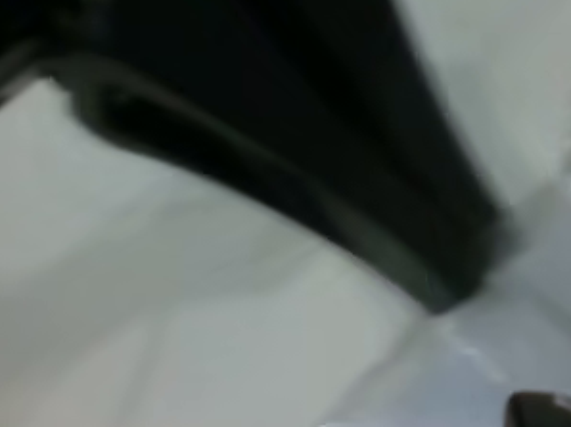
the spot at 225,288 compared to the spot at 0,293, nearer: the spot at 225,288
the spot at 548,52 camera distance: 37.5 cm
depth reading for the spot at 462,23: 41.0 cm
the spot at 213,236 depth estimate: 41.5 cm
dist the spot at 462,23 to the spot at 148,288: 14.6 cm
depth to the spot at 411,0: 43.7 cm
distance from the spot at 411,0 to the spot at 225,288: 13.3 cm
